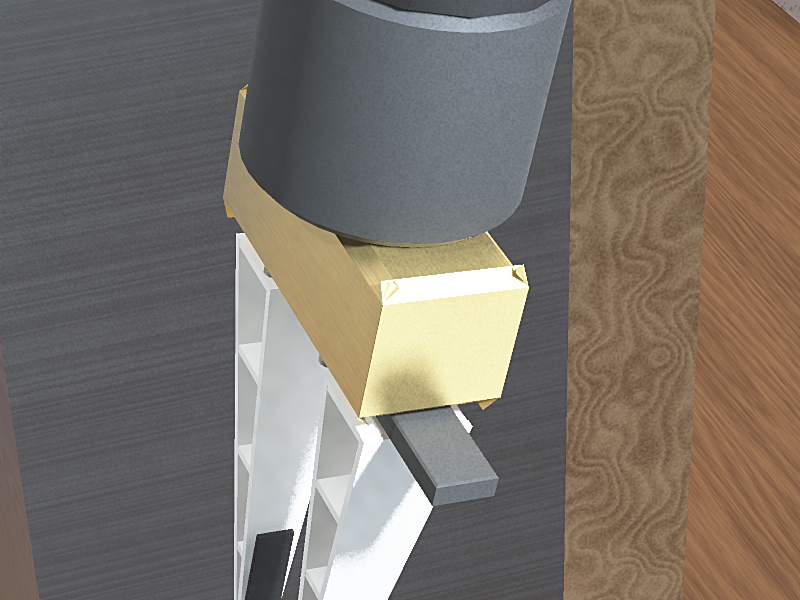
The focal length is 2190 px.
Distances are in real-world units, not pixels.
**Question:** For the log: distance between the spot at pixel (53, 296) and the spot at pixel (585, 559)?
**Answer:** 82cm

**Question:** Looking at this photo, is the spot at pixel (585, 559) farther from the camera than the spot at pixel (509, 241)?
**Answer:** Yes

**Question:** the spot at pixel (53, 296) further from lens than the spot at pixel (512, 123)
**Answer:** Yes

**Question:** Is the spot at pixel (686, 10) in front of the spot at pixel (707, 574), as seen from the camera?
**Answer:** Yes

